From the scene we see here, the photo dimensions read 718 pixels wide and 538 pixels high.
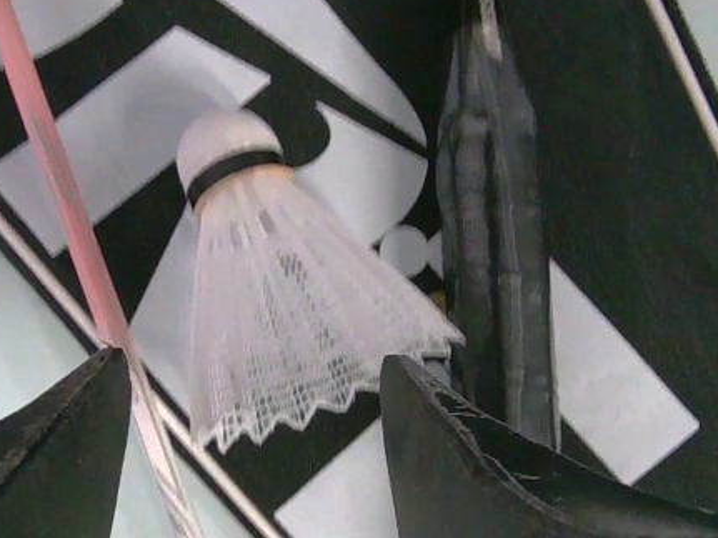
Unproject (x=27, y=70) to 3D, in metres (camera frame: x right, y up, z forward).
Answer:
(-0.080, 0.048, 0.165)

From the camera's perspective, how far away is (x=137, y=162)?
0.18m

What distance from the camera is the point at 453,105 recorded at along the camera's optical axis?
0.614 feet

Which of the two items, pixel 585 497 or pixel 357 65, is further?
pixel 357 65

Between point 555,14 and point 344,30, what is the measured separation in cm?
5.7

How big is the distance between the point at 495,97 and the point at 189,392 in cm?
10.6

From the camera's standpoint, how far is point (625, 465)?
0.20 meters

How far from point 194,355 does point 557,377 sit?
0.10m

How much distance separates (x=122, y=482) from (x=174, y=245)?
0.220ft

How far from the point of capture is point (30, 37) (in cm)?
18.1

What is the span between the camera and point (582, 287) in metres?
0.20

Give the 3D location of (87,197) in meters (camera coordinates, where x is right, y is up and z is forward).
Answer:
(-0.071, 0.019, 0.181)

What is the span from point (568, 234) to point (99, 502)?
138mm

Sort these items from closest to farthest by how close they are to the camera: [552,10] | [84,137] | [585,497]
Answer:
[585,497], [84,137], [552,10]

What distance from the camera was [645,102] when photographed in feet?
0.68

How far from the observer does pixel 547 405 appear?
18.2 centimetres

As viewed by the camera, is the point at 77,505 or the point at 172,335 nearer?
the point at 77,505

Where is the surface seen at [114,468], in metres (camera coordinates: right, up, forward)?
(-0.046, -0.037, 0.128)

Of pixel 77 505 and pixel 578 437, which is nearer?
pixel 77 505

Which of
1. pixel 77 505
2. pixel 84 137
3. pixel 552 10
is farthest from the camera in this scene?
pixel 552 10

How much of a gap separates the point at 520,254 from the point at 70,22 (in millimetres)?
131

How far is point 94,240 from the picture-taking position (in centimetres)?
16.9

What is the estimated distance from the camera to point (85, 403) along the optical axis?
0.11 meters
